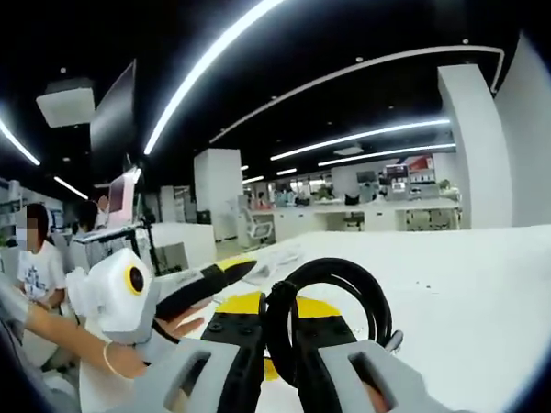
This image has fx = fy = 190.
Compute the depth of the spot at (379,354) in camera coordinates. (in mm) roughly 50 millimeters
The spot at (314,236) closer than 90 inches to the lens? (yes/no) yes
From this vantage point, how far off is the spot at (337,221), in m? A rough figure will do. roughly 3.04 meters
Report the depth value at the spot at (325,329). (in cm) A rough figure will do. roughly 8 centimeters
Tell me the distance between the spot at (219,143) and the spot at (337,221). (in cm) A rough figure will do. roughly 373 centimeters
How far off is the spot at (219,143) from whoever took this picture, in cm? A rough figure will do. roughly 494 centimeters
